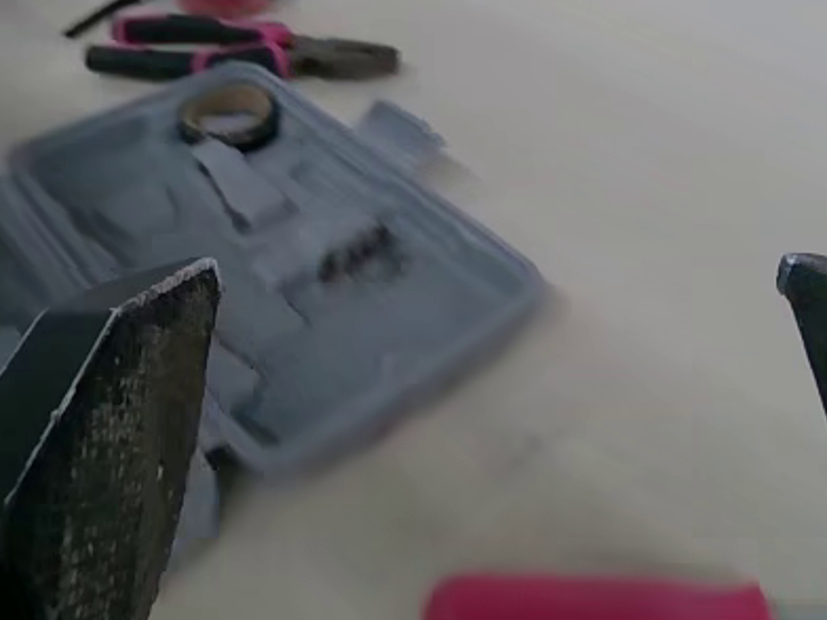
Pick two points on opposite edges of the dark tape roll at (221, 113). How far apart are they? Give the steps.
True span ≈ 4.5 cm
Edges: (182, 106), (280, 124)
Span in the image = √((280 − 182)² + (124 − 106)²) = 100 px
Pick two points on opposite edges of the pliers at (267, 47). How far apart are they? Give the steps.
True span ≈ 15.2 cm
Edges: (89, 47), (393, 47)
Span in the image = 393 − 89 = 304 px
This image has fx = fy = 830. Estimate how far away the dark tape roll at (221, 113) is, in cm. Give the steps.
Depth = focal length × true span ÷ span in the image = 830 × 4.5 ÷ 100 = 37.4 cm
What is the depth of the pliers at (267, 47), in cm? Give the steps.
Depth = focal length × true span ÷ span in the image = 830 × 15.2 ÷ 304 = 41.5 cm
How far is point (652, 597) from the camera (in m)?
0.199
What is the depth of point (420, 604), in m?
0.210
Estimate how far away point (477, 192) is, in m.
0.342
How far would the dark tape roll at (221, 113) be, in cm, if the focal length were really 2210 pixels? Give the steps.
Depth = focal length × true span ÷ span in the image = 2210 × 4.5 ÷ 100 = 99.5 cm
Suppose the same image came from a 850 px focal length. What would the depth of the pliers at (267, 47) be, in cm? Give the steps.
Depth = focal length × true span ÷ span in the image = 850 × 15.2 ÷ 304 = 42.5 cm
